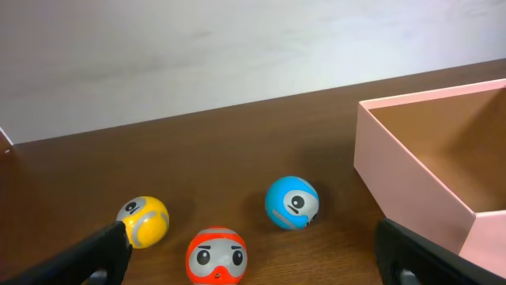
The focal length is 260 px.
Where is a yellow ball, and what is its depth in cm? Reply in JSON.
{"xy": [143, 214], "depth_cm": 27.7}
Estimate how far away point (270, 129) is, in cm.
49.5
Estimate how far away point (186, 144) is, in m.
0.496
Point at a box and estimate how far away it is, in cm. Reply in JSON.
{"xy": [431, 142], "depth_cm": 35.3}
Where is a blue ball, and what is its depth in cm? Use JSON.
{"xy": [292, 201], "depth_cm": 26.3}
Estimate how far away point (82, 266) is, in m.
0.070
